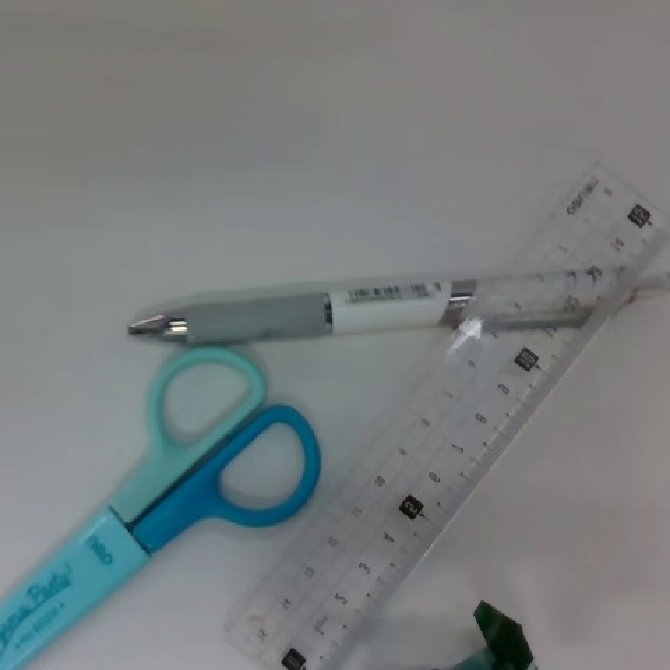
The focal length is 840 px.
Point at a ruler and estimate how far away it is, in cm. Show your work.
Location: (464, 412)
Edge pixels: (408, 396), (493, 463)
Size in pixels = √((493 − 408)² + (463 − 396)²) = 108 px
True size ≈ 2.9 cm
Depth = focal length × true size ÷ size in pixels = 840 × 2.9 ÷ 108 = 22.6 cm
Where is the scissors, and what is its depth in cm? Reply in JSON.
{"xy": [172, 492], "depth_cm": 23.0}
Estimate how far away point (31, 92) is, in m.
0.256
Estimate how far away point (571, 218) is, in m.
0.248
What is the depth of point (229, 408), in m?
0.237
